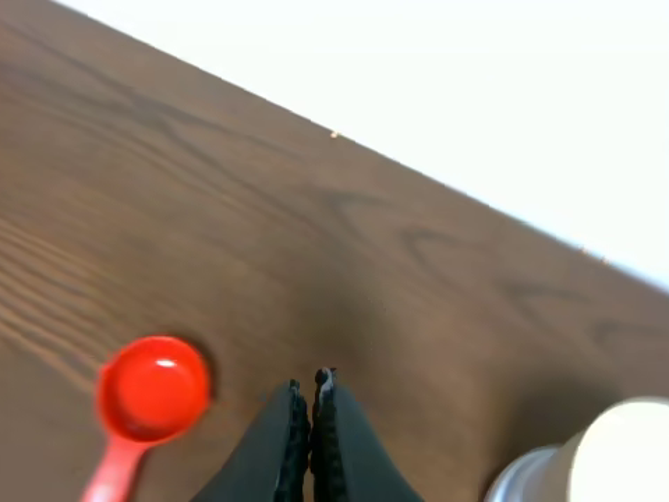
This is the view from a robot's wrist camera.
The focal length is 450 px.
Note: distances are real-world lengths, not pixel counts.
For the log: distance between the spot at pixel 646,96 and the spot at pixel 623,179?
~3.3 inches
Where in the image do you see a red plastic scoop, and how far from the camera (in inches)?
151,391, 11.2 inches
